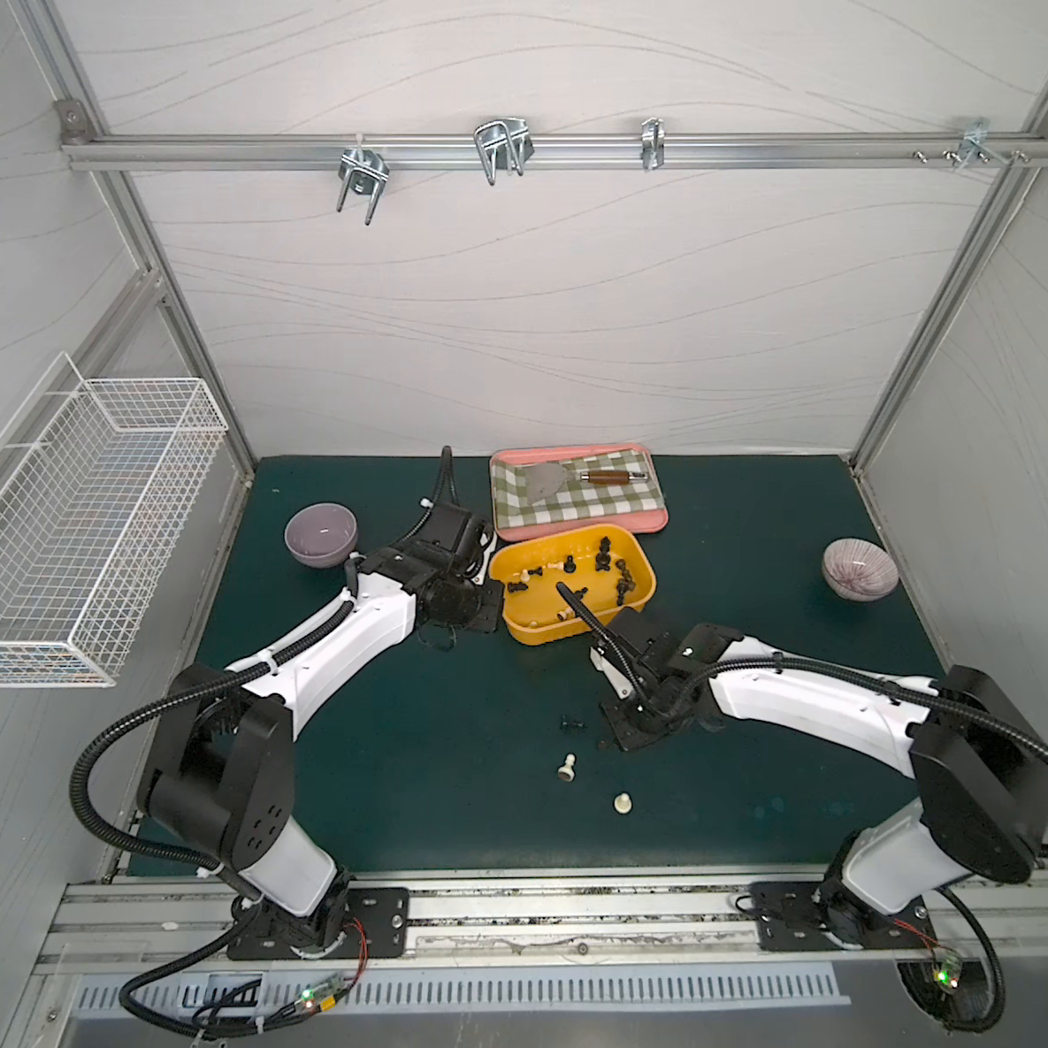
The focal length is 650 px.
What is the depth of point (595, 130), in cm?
82.3
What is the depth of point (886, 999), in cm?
71.0
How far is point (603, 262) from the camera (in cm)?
96.0
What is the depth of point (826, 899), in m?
0.694
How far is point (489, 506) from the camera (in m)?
1.146
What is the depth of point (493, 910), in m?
0.766
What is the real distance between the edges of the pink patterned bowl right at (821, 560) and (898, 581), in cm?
11.5
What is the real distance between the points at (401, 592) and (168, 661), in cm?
61.1
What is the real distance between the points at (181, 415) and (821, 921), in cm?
92.8
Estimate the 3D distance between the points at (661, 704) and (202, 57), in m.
0.911
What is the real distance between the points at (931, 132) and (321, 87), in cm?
76.9
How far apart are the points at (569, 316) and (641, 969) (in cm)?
89.0
